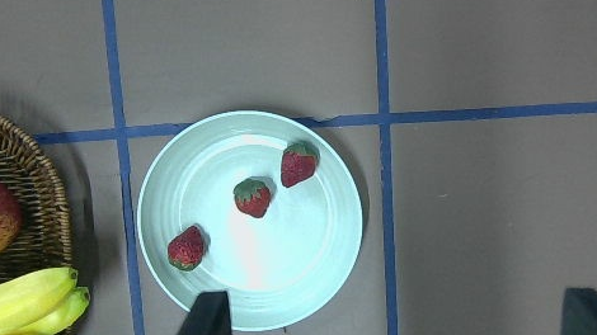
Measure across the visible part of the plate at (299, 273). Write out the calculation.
Physical size ≈ 19.8 cm
Edge pixels: (145, 177), (355, 260)
Size in pixels = √((355 - 145)² + (260 - 177)²) = 226 px
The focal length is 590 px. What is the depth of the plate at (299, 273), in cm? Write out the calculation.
Distance from the camera = focal length × physical size / size in pixels = 590 × 19.8 / 226 = 51.7 cm
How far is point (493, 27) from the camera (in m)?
0.521
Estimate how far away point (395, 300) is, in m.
0.554
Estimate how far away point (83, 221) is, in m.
0.546
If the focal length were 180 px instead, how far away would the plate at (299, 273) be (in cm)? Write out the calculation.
Distance from the camera = focal length × physical size / size in pixels = 180 × 19.8 / 226 = 15.8 cm
